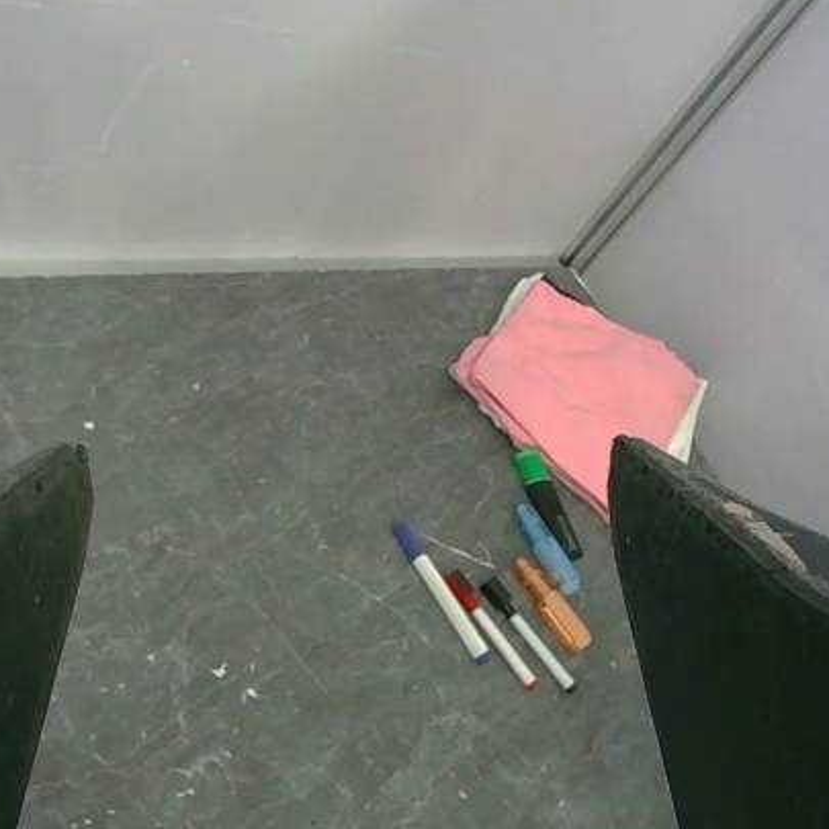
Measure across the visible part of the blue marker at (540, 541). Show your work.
True size ≈ 8.4 cm
Opposite edges: (518, 507), (575, 592)
Size in the image = √((575 - 518)² + (592 - 507)²) = 102 px
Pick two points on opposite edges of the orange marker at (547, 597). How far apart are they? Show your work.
True size ≈ 8.5 cm
Opposite edges: (521, 558), (583, 650)
Size in the image = √((583 - 521)² + (650 - 558)²) = 111 px
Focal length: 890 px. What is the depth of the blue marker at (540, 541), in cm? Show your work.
Depth = focal length × true size / size in the image = 890 × 8.4 / 102 = 73.3 cm
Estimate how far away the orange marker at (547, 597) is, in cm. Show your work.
Depth = focal length × true size / size in the image = 890 × 8.5 / 111 = 68.2 cm
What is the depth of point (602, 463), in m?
0.832
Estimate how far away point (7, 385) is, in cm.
64.6
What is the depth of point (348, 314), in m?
0.857
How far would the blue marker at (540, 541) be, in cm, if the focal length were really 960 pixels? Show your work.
Depth = focal length × true size / size in the image = 960 × 8.4 / 102 = 79.1 cm
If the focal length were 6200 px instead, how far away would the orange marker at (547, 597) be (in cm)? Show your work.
Depth = focal length × true size / size in the image = 6200 × 8.5 / 111 = 474.8 cm
